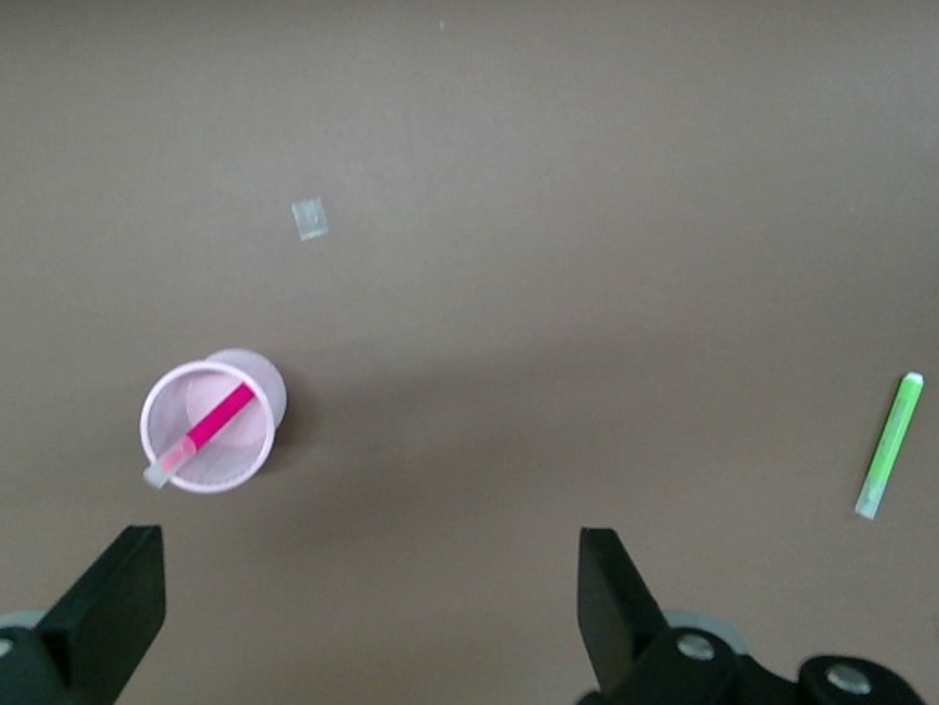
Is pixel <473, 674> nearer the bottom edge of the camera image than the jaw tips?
yes
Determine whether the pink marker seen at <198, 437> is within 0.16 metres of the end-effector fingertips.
no
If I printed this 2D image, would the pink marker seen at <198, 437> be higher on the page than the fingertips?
yes
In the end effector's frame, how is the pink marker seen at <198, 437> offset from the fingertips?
left by 0.148 metres; down by 0.082 metres; forward by 0.332 metres
